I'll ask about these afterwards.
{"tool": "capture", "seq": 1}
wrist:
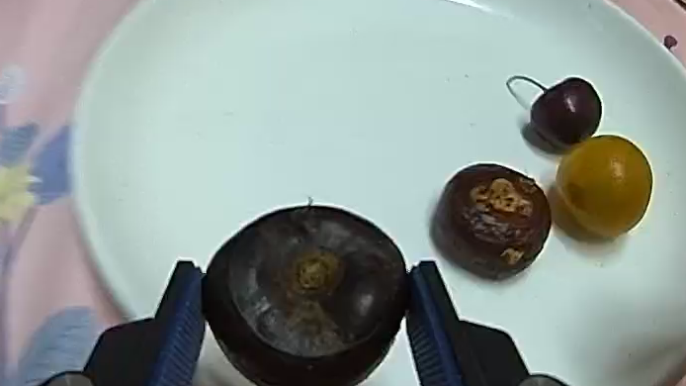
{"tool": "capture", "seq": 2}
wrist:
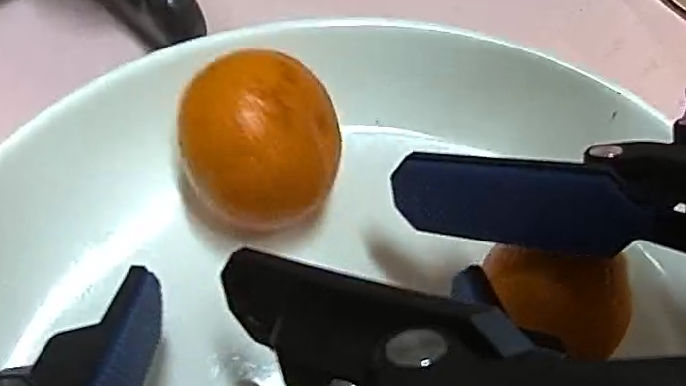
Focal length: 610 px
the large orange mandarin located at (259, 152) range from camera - 137 millimetres
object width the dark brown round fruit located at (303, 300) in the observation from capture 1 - 40 millimetres
